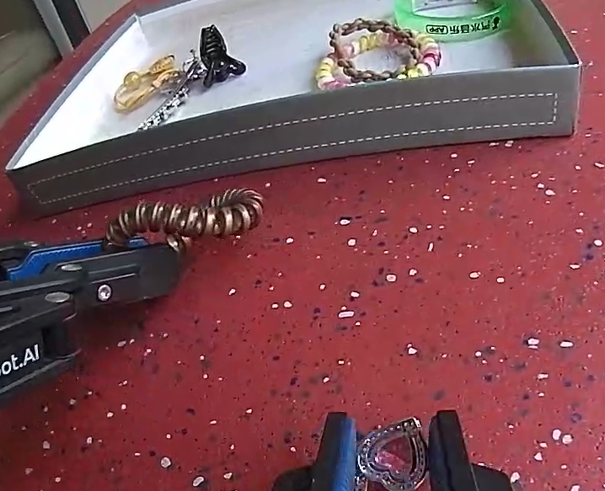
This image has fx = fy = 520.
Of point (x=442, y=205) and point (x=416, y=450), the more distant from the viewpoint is point (x=442, y=205).
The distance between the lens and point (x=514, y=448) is 5.0 inches.
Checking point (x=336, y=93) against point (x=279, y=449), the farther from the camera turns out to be point (x=336, y=93).
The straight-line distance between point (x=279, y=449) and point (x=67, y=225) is 7.3 inches.
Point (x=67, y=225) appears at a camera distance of 10.5 inches.
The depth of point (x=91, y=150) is 9.4 inches.
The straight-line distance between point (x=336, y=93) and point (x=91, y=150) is 4.8 inches.
